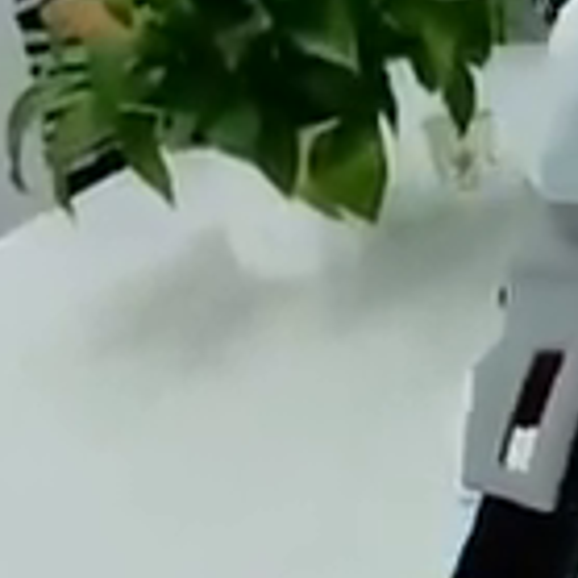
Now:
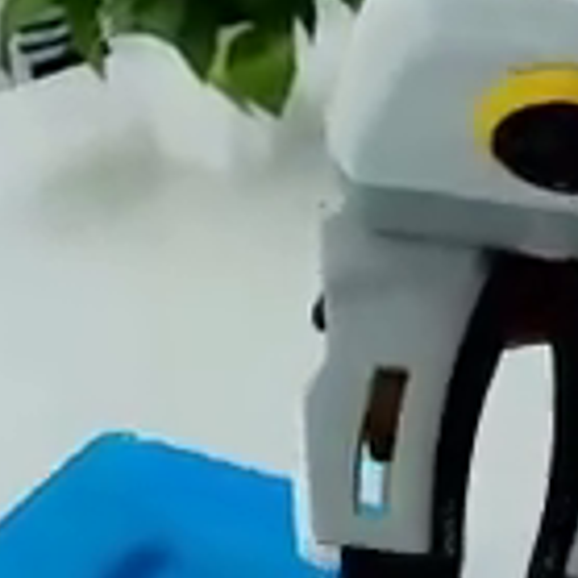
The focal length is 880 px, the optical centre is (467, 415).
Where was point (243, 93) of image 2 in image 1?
[332, 201]
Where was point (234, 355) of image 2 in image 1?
[384, 507]
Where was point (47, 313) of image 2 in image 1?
[171, 480]
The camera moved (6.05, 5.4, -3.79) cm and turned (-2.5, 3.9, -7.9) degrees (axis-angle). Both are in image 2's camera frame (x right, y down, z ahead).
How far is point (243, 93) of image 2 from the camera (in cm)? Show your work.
Match in image 1: (332, 201)
Lens distortion: too large to triangulate
Depth by eye ~ 63.7 cm
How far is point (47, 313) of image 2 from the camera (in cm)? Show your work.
Match in image 1: (171, 480)
Lens distortion: too large to triangulate
Depth by eye ~ 50.3 cm
